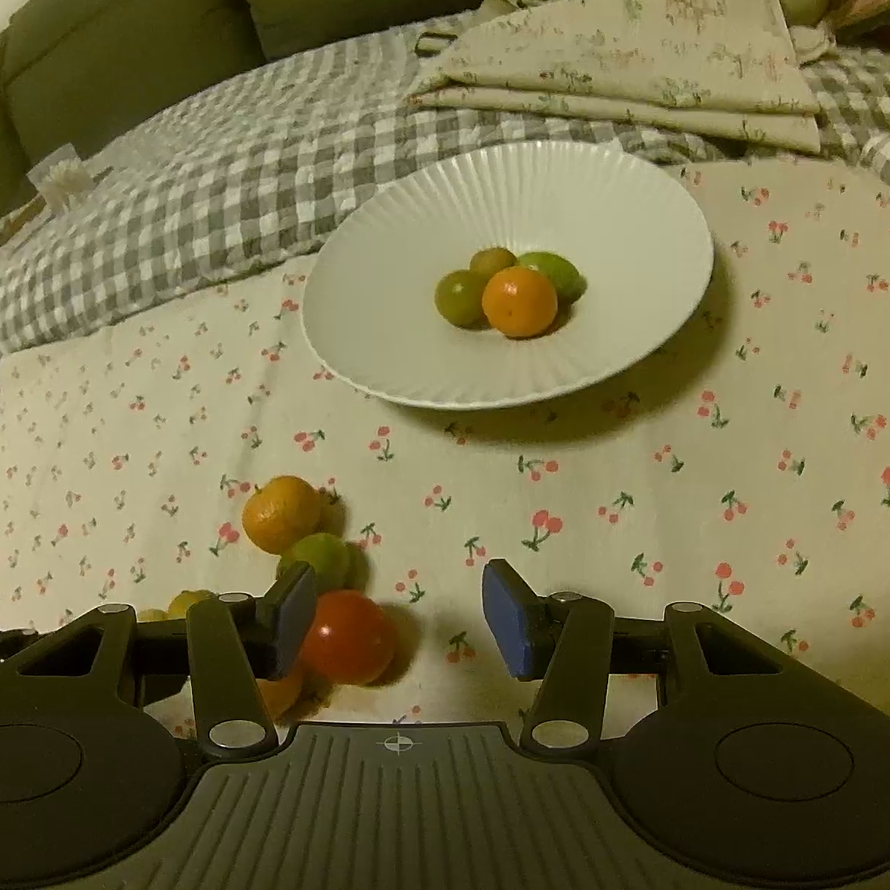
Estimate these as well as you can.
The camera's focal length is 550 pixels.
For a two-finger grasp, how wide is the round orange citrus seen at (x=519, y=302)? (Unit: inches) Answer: 1.4 in
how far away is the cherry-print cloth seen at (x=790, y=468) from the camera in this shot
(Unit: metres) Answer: Looks like 0.182 m.
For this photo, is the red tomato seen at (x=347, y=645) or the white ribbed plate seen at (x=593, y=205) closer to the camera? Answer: The red tomato is in front.
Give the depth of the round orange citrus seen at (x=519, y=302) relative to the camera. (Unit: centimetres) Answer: 24.4 cm or so.
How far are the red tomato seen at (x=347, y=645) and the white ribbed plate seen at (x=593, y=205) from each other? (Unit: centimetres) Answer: The distance is about 26.0 cm.
